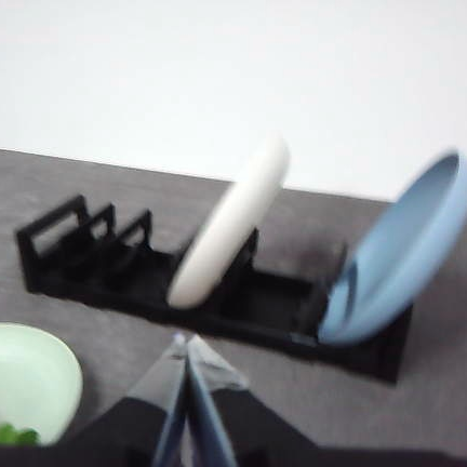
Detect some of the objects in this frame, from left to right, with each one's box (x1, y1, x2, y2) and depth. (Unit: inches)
1. black dish rack: [16, 195, 412, 383]; 22.8 in
2. white plate: [168, 137, 290, 309]; 15.4 in

